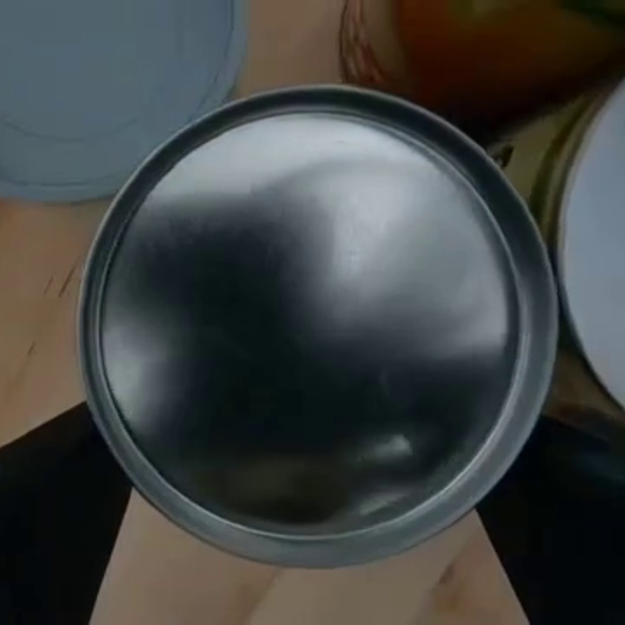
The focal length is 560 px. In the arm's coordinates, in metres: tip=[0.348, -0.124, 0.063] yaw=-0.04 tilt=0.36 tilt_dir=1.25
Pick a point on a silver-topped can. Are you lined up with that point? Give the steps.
Silver-topped can: pixel (318, 322)
Going straight down, the gripper lands at: (305, 416)
Gap right in the image: about -0.003 m
Gap up in the image: about 0.019 m
Image right, in the arm's axes = (cos(yaw), sin(yaw)) = (cos(-0.04), sin(-0.04)) = (0.999, -0.040)
Image up, in the arm's axes = (-sin(yaw), cos(yaw)) = (0.040, 0.999)
Move = gap right * image right + gap up * image up = -0.003 * (0.999, -0.040) + 0.019 * (0.040, 0.999) = (-0.002, 0.019) m
Goal = tip + move = (0.348, -0.124) + (-0.002, 0.019) = (0.346, -0.105) m
Distance to move = sqrt((-0.002)^2 + 0.019^2) = 0.019 m
Lined up (within 0.02 m)? 0.019 < 0.02, so yes
